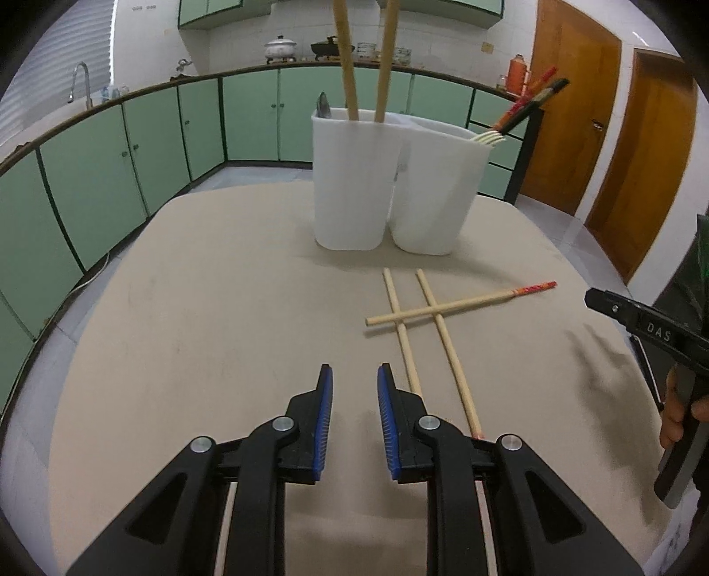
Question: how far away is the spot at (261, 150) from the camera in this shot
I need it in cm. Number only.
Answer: 163.5

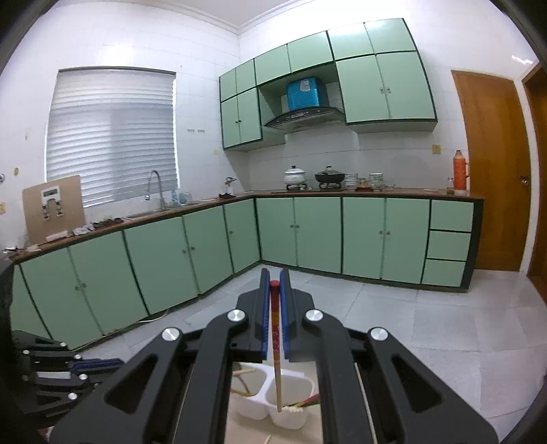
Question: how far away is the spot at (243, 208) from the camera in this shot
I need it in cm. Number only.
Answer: 206.0

